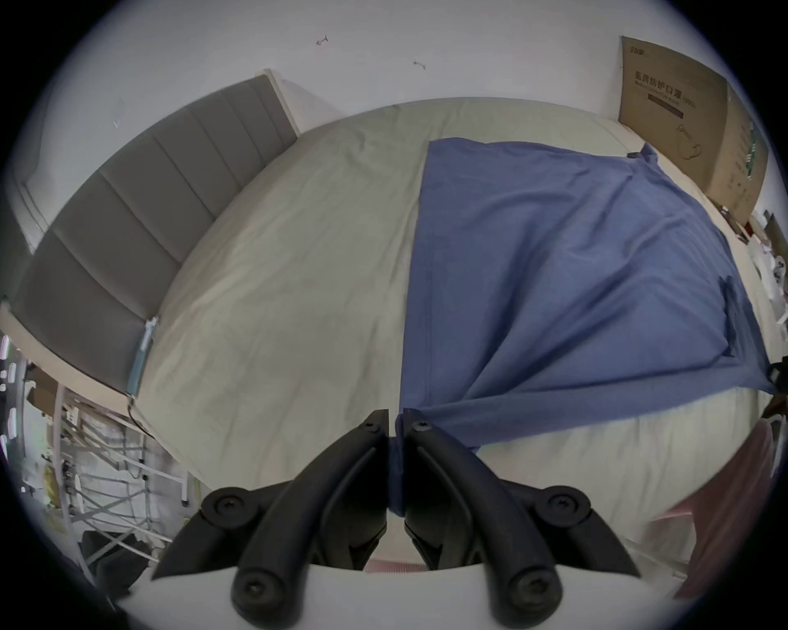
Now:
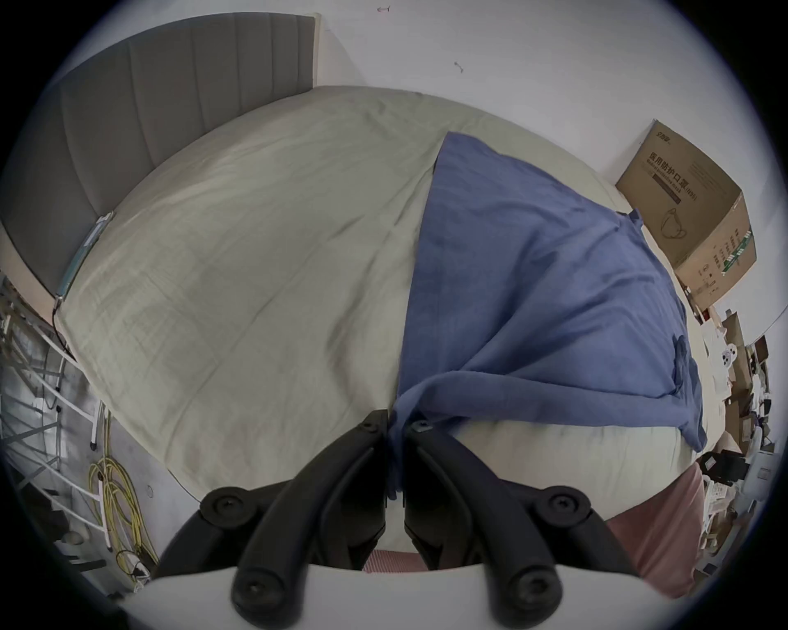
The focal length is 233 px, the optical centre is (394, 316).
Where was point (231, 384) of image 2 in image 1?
[286, 452]
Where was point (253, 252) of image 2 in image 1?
[280, 342]
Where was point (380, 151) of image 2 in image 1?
[367, 198]
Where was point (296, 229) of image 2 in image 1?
[309, 312]
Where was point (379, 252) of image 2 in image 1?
[379, 318]
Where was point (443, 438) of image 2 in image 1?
on the gripper
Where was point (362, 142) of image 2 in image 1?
[349, 193]
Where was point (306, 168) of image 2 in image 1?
[305, 243]
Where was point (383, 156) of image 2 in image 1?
[370, 203]
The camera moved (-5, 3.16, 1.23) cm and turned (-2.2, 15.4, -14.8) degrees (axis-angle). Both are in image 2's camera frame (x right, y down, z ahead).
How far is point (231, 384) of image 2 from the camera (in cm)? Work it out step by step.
Same point in image 1: (286, 452)
Lens distortion: too large to triangulate
Depth ≈ 10.7 cm
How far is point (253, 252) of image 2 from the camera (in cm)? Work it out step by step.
Same point in image 1: (280, 342)
Lens distortion: too large to triangulate
Depth ≈ 15.3 cm
